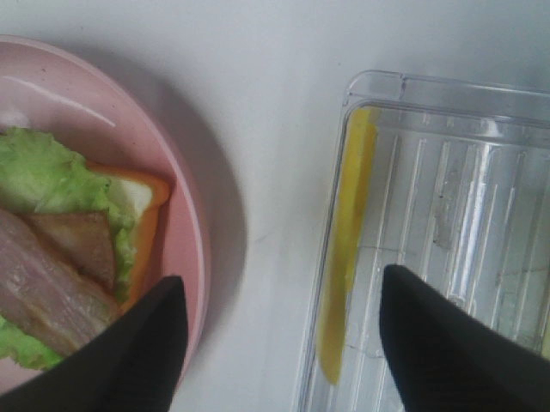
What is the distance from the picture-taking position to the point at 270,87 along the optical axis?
0.702ft

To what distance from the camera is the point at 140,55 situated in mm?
222

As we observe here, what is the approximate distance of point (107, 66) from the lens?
0.224m

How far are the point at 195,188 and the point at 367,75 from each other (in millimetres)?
96

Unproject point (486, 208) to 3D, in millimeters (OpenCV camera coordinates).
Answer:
(101, 8, 206)

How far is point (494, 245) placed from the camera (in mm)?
207

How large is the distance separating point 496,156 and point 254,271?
0.427 ft

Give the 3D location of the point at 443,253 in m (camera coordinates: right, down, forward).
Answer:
(0.082, 0.031, 0.210)

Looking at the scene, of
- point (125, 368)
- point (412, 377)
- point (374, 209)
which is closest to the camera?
point (125, 368)

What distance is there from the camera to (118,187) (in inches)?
7.82

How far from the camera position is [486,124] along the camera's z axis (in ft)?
0.664

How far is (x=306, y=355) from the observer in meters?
0.224

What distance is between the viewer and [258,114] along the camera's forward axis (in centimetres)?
21.6

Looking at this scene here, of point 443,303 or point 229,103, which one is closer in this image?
point 443,303

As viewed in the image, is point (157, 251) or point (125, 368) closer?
point (125, 368)

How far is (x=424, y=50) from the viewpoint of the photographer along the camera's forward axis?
20.3cm

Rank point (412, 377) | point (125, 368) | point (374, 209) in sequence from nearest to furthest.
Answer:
point (125, 368) < point (412, 377) < point (374, 209)

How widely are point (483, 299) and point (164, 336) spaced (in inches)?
6.66

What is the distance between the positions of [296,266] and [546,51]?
0.153 m

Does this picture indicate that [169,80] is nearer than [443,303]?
No

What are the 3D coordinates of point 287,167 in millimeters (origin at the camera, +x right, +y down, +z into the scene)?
(6, -12, 216)

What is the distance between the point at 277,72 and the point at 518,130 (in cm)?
11.7

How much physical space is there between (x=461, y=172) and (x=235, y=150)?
0.110 meters
